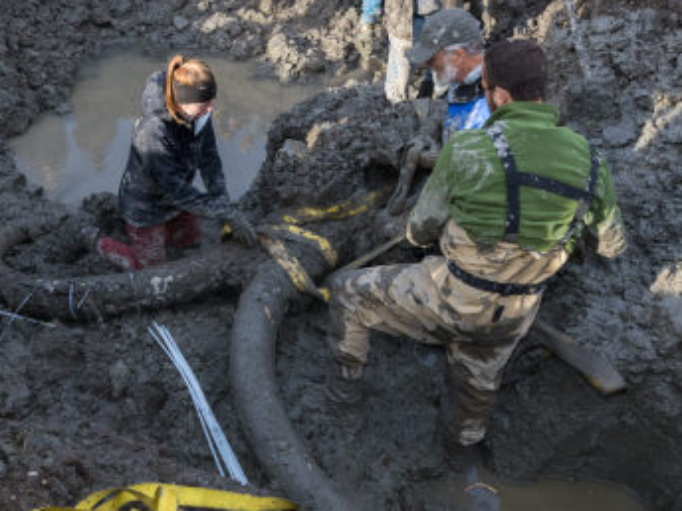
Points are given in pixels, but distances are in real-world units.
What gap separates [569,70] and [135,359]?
10.8 feet

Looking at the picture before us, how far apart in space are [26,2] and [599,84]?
5.37 m

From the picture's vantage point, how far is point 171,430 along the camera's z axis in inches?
141

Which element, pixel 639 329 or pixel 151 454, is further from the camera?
pixel 639 329

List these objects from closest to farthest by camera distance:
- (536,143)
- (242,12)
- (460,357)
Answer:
1. (536,143)
2. (460,357)
3. (242,12)

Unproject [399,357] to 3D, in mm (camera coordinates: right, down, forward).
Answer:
(327, 574, 4122)

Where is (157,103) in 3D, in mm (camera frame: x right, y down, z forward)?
(-1023, -846, 3895)

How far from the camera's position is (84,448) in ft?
9.69

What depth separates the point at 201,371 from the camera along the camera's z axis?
3887 mm

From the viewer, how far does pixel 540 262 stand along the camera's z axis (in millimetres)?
2983

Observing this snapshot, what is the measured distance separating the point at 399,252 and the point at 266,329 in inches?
35.0

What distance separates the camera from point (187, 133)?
4.07 meters

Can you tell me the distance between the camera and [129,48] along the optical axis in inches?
267

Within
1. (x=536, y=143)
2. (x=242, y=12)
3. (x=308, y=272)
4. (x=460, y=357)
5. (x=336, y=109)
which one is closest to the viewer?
(x=536, y=143)

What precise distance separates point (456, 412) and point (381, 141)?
1.68 m

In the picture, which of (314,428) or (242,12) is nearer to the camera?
(314,428)

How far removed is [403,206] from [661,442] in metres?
1.77

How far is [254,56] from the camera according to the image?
6.79 meters

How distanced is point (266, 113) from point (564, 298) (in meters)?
3.35

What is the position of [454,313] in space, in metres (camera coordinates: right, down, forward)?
(0.49, 0.25, 3.13)

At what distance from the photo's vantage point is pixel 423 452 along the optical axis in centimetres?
387

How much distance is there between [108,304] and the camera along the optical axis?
4094mm
